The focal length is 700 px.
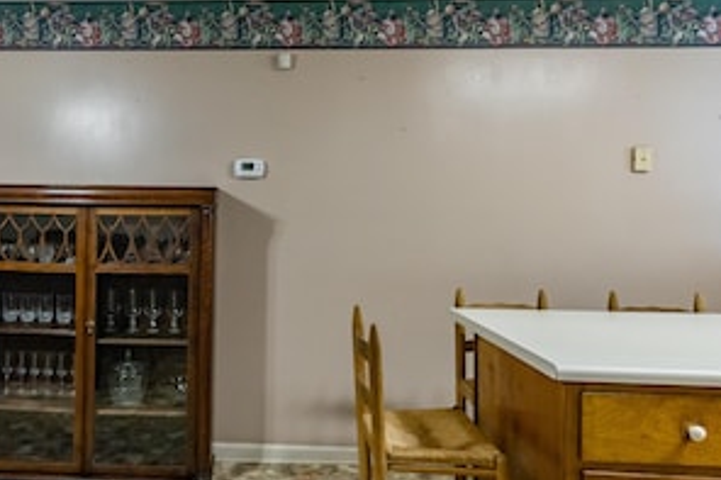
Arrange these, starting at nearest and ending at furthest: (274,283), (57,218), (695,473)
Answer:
(695,473)
(57,218)
(274,283)

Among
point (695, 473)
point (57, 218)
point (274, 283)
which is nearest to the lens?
point (695, 473)

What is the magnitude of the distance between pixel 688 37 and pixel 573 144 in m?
0.71

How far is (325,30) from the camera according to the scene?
340cm

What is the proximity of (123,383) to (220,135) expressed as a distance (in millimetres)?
1255

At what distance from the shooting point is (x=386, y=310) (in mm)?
3513

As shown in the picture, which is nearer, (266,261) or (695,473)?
(695,473)

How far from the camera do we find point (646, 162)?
3.63m

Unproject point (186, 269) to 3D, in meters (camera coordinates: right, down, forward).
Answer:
(-0.77, 0.13, 2.99)

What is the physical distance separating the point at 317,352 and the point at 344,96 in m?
1.25

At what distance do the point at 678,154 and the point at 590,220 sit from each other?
494mm

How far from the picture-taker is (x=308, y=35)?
339 centimetres

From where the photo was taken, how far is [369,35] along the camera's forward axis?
11.3ft

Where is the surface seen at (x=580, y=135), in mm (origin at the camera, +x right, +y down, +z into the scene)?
(995, -509, 3597)

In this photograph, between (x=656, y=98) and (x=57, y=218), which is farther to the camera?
(x=656, y=98)

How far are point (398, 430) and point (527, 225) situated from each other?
1711 millimetres

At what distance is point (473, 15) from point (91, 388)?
8.15 feet

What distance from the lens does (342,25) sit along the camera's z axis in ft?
11.2

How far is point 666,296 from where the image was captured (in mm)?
3694

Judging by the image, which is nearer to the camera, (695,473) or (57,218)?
(695,473)

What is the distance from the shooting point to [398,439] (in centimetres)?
207

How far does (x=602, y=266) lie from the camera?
3643mm

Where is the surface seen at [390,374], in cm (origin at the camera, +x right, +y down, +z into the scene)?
(11, 63, 353)
